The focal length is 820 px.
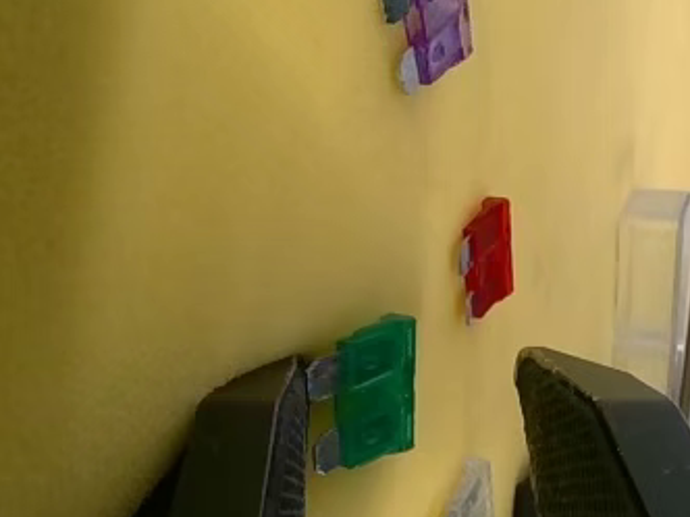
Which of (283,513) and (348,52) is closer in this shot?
(283,513)

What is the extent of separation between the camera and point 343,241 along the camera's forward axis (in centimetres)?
10.5

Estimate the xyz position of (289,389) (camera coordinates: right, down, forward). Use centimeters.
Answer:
(-0.6, 1.4, 8.4)

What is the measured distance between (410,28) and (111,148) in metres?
0.06

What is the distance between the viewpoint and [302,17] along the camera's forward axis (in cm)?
9.5

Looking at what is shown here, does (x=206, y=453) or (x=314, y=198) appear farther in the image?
(x=314, y=198)

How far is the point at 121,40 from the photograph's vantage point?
2.85 inches

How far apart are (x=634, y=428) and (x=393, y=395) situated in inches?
1.51

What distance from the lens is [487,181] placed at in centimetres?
15.2

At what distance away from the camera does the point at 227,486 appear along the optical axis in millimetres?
67

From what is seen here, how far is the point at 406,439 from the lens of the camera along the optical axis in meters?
0.11

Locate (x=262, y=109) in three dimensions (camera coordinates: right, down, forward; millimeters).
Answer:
(-9, -16, 90)

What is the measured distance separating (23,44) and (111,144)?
0.01 m

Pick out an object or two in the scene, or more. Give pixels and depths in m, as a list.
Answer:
- green fuse (375, 391): 0.103 m

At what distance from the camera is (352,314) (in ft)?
0.35

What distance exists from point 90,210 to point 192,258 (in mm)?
13

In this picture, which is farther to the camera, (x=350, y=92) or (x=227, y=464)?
(x=350, y=92)

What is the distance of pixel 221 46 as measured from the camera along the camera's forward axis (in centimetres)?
8.3
